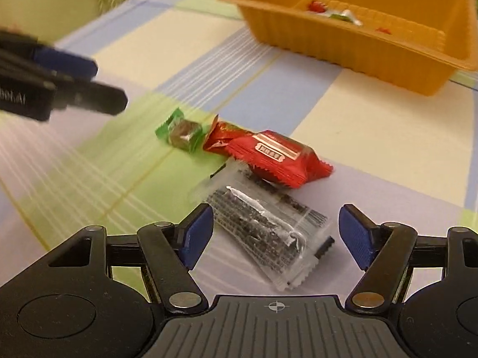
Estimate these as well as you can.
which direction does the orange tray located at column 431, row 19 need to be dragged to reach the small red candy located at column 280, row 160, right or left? left
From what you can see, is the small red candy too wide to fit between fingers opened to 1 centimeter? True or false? true
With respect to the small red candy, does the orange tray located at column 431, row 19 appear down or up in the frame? up
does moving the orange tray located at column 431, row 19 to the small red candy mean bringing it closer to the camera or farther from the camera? closer
